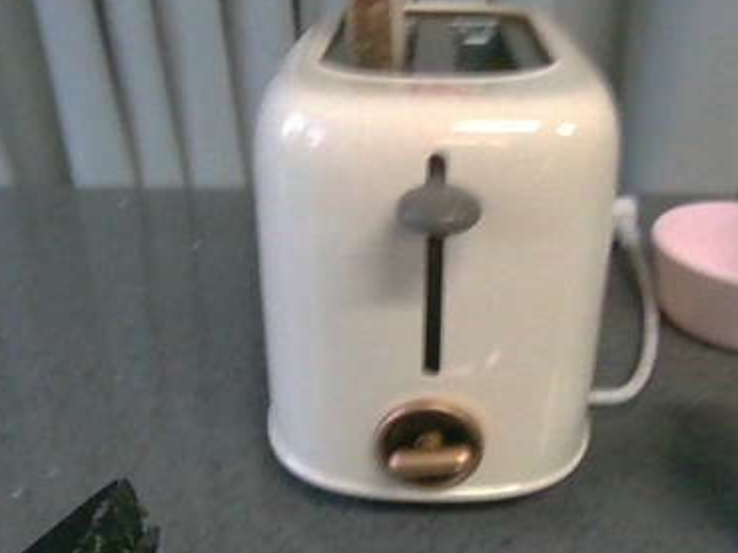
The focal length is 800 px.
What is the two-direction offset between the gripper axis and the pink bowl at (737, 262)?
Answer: The sideways and vertical offset from the gripper's axis to the pink bowl at (737, 262) is 20.6 cm to the right and 14.2 cm down.
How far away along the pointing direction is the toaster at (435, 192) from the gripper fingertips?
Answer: Along the gripper's pointing direction, the toaster at (435, 192) lies ahead of the fingertips by 13.7 cm.
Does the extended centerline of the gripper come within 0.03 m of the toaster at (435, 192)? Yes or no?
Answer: yes
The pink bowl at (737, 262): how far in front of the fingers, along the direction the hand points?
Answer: Measured along the approach axis, the fingertips are short of the pink bowl at (737, 262) by 36.3 cm.
